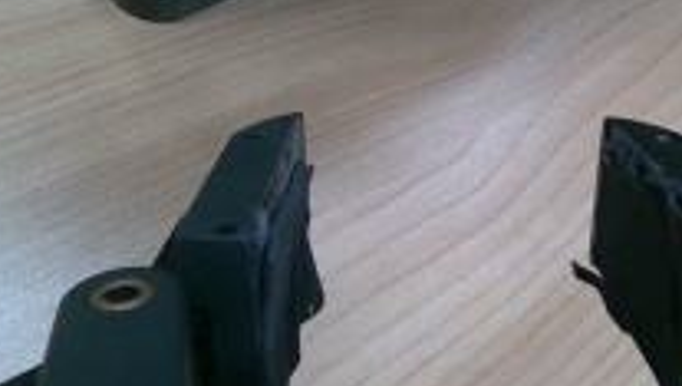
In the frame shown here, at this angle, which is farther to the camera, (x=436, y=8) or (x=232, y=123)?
(x=436, y=8)

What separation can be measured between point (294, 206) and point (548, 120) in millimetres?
129

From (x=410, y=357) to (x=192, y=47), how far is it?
0.093m

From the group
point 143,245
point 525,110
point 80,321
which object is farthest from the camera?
point 525,110

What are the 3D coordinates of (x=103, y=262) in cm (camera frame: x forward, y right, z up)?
(15.5, -5.0, -1.5)

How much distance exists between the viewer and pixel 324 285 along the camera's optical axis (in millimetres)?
168

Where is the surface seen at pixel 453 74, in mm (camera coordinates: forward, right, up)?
(202, 32, 34)

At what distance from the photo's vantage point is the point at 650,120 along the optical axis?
219 millimetres

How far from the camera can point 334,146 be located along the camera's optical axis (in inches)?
7.16

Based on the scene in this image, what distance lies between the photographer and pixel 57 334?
0.068 m

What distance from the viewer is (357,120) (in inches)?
7.34

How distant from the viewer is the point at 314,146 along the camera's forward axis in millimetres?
180

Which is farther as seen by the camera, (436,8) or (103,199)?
(436,8)

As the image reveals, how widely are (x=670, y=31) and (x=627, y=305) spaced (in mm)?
175

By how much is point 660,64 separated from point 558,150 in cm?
5.9

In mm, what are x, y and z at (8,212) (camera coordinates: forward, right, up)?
(154, -70, -4)

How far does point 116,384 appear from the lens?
62 mm

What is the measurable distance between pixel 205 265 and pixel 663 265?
0.054m

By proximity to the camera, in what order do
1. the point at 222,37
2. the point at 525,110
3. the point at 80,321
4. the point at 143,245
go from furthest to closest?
the point at 525,110 > the point at 222,37 > the point at 143,245 > the point at 80,321

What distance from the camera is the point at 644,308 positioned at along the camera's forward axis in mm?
90

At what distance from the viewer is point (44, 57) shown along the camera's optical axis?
0.168 metres

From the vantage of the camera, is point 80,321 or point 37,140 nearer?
point 80,321

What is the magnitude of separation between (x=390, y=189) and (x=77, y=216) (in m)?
0.074
